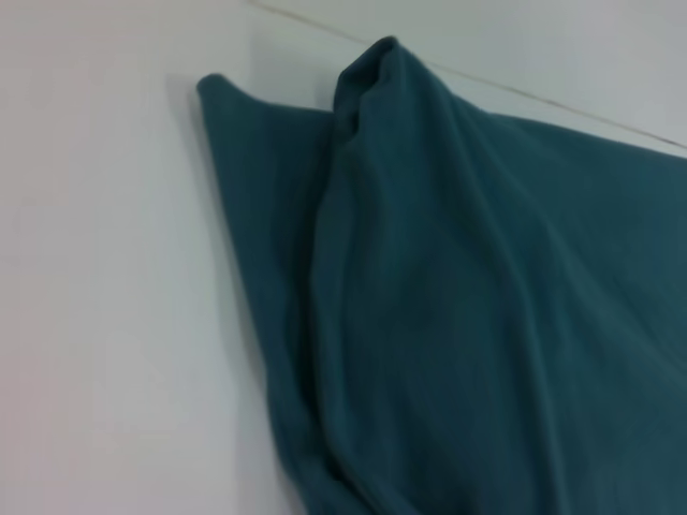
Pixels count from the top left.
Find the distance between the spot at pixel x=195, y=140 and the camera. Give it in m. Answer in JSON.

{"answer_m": 0.248}

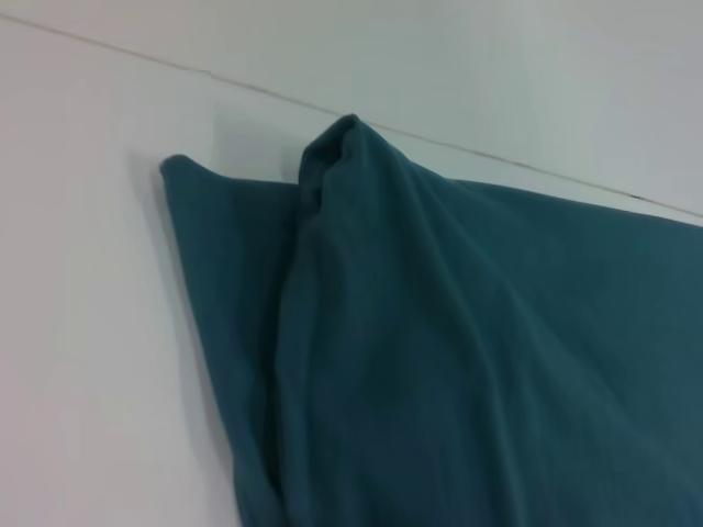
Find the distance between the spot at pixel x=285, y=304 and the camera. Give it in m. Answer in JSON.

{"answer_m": 0.236}

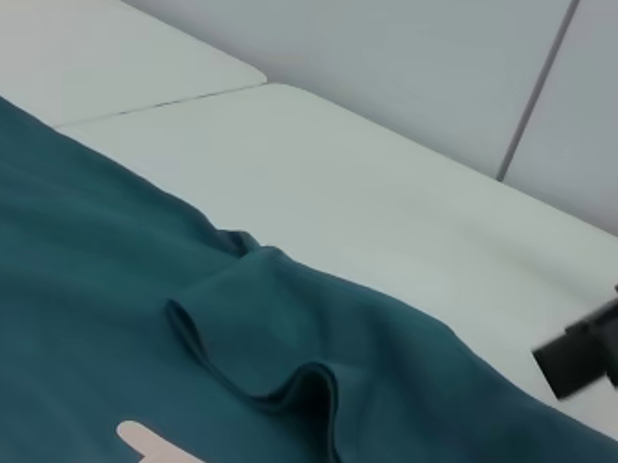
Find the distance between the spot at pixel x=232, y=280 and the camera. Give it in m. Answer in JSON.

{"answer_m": 0.468}

